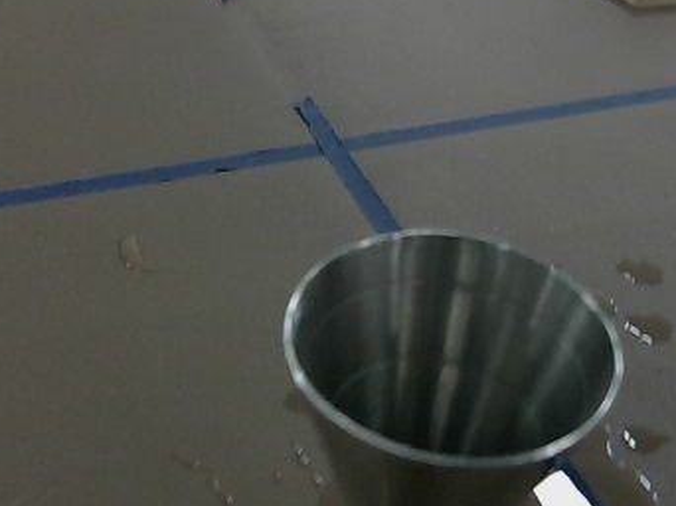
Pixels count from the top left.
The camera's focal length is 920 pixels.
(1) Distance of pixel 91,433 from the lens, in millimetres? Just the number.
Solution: 261
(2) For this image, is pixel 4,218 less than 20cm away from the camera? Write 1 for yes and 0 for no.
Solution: 0
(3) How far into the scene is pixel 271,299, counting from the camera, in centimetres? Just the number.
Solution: 30.7
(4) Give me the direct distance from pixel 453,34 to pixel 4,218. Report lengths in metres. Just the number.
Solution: 0.244
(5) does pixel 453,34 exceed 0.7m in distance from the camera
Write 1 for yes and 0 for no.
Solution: 0
